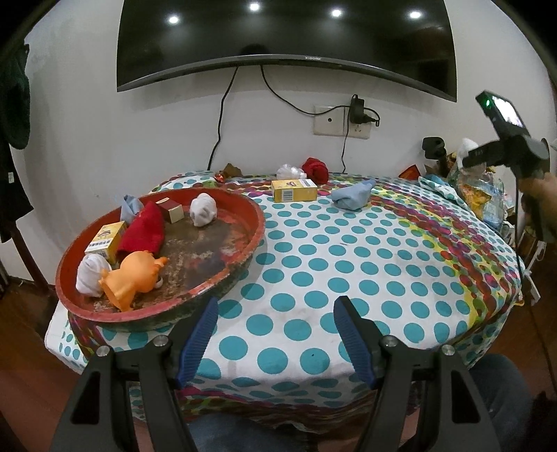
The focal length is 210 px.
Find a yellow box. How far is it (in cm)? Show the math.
Pixel: (294, 190)
Endpoints: (272, 191), (317, 189)
Apparent size = √((317 - 272)² + (191 - 189)²) = 45 px
Real size ≈ 8.9 cm
Distance from the camera = focal length × real size / apparent size = 210 × 8.9 / 45 = 41.5 cm
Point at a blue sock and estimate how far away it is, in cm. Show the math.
Pixel: (352, 196)
Endpoints: (350, 186), (358, 210)
Apparent size = √((358 - 350)² + (210 - 186)²) = 25 px
Real size ≈ 4.6 cm
Distance from the camera = focal length × real size / apparent size = 210 × 4.6 / 25 = 38.6 cm
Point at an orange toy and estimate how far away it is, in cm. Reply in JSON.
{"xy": [134, 278], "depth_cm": 18.4}
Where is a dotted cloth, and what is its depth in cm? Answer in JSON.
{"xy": [348, 264], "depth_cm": 25.6}
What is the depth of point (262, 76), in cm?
42.9
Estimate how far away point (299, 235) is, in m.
0.314
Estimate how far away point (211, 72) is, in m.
0.409
